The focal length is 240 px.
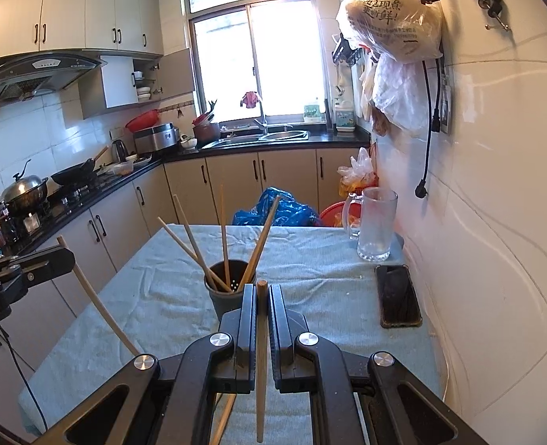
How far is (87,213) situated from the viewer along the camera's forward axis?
0.968 metres

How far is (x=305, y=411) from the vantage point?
0.251 m

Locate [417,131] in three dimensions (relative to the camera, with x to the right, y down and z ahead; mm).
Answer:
(396, -248, 546)

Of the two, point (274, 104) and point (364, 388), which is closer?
point (364, 388)

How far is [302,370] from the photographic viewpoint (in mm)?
69

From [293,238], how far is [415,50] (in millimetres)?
567

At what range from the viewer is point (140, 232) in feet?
4.636

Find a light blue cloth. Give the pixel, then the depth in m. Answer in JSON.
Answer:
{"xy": [314, 271], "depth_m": 0.511}

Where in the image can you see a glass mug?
(377, 226)

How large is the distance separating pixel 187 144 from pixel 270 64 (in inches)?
38.72

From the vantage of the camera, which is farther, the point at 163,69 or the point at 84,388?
the point at 163,69

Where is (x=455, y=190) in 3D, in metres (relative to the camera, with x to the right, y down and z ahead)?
(0.430, -0.077, 0.450)

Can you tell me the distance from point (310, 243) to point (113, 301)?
499 millimetres

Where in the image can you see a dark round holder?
(224, 291)

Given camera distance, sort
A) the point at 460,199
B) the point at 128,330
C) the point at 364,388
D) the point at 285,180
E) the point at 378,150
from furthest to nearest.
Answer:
1. the point at 285,180
2. the point at 378,150
3. the point at 460,199
4. the point at 128,330
5. the point at 364,388

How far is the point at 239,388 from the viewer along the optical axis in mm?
65

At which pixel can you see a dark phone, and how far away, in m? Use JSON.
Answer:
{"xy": [399, 297], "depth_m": 0.403}

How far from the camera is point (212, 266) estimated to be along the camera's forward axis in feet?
1.272

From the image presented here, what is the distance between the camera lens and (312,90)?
181.8 centimetres

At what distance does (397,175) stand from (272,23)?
5.649ft

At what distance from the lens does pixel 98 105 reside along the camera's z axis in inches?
49.05
